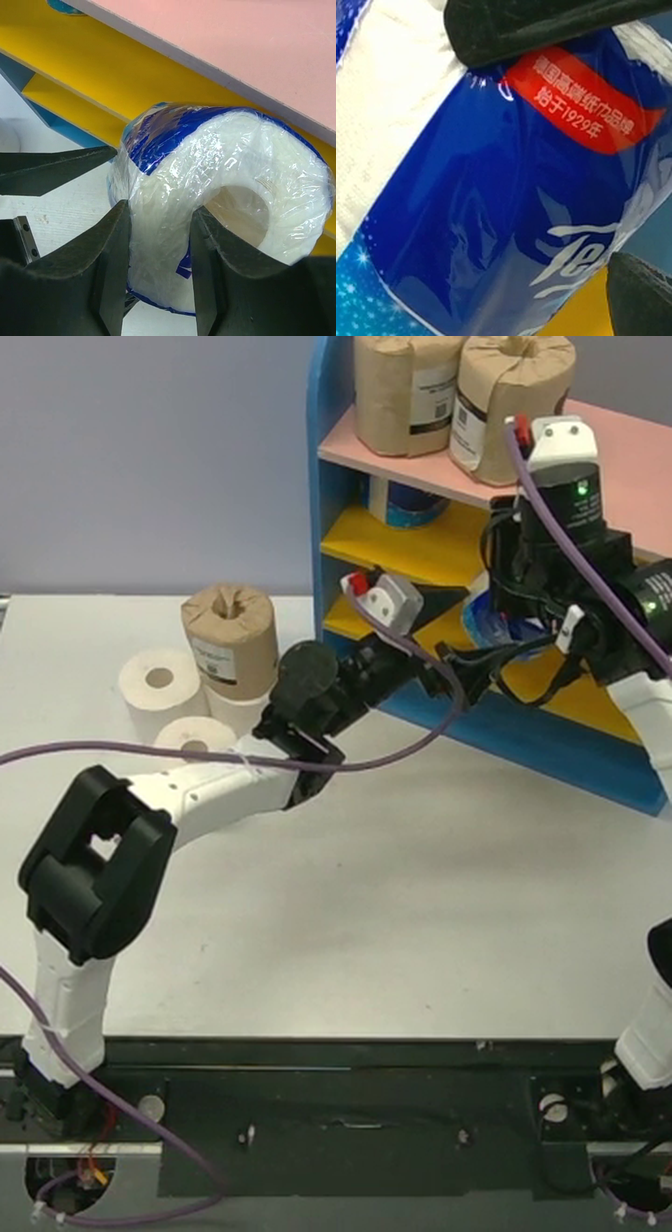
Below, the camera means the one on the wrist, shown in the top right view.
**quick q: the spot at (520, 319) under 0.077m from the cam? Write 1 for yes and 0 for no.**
0

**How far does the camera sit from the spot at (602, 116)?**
around 0.111m

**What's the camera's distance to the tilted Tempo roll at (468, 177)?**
around 0.120m

